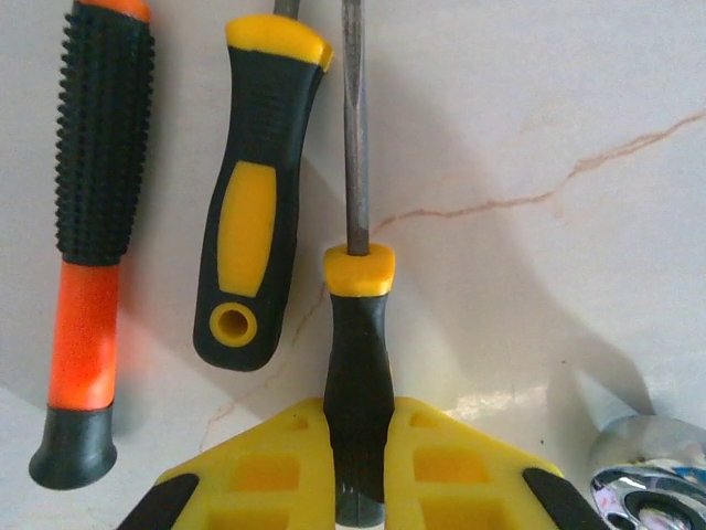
How far away does the orange-and-black handle located at (94, 221) sit from the point where this was shot in cm?
Answer: It's about 7.6 centimeters away.
How far away does the black-and-yellow handle located at (254, 199) sit from the point where this was shot in cm?
Answer: It's about 7.1 centimeters away.
How far away does the pale table located at (574, 144) sit from the point where this was shot in cm?
Answer: It's about 8.0 centimeters away.
How far away does the black screwdriver located at (359, 353) sit from the point where this was shot in cm?
Answer: It's about 7.9 centimeters away.
How far away does pixel (629, 358) sit from the point where this was shot in cm?
Answer: It's about 9.3 centimeters away.
How far away does pixel (124, 426) sit from the point where this was shot in cm?
Answer: It's about 10.0 centimeters away.
